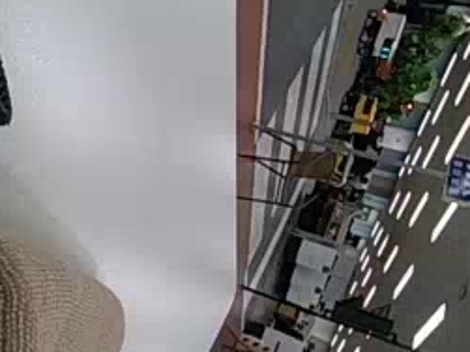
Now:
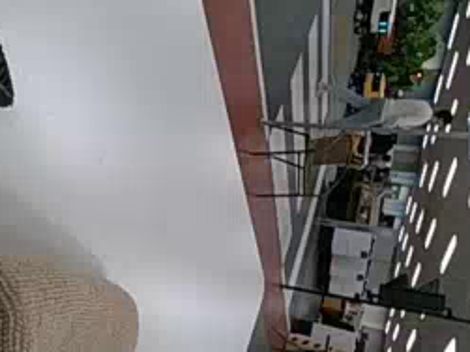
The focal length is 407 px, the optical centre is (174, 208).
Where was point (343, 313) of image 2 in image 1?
[295, 321]
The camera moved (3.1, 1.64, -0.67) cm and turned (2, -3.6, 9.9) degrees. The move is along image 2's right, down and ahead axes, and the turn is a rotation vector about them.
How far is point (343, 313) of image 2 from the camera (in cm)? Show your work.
In image 1: (295, 321)
Lens distortion: small
With the camera's turn undone = (295, 321) rotated by (-2, 3.6, -9.9) degrees = (344, 314)
Shift in x = 344 - 343 = 1 px, too small to triangulate
Depth by eye ≈ 839.1 cm
